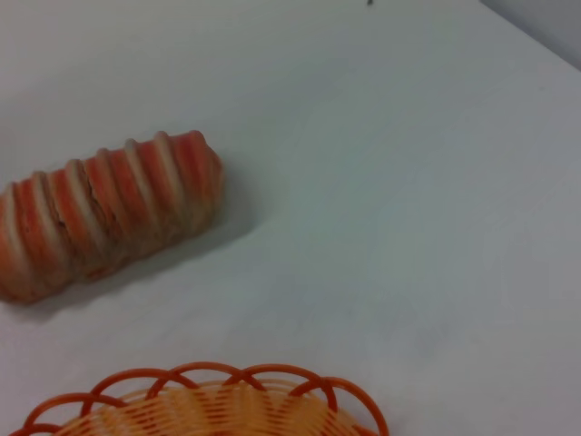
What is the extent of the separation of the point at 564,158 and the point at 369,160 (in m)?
0.11

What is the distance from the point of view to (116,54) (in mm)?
376

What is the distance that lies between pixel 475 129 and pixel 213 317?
19.3cm

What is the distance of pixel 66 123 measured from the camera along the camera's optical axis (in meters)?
0.35

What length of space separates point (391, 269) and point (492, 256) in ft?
0.18

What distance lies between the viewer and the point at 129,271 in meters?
0.30

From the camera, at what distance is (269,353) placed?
0.28 metres

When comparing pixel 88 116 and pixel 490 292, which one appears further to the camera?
pixel 88 116

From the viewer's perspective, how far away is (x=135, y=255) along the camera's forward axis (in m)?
0.29

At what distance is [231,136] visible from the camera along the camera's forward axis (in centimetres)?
34.2

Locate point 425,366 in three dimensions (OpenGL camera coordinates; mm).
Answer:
(64, -73, -274)

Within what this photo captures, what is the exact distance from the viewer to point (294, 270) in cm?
30.0

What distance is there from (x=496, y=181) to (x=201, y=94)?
0.19 metres

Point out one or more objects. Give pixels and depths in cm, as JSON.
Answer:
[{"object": "long bread", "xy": [104, 213], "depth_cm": 27.7}, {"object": "basket", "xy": [204, 400], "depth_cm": 24.3}]

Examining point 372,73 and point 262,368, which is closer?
point 262,368

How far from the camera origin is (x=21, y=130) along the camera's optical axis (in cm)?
34.8

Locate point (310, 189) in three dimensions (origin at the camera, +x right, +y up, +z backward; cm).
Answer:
(0.8, 1.8, -32.3)

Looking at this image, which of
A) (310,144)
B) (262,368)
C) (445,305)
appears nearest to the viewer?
(262,368)
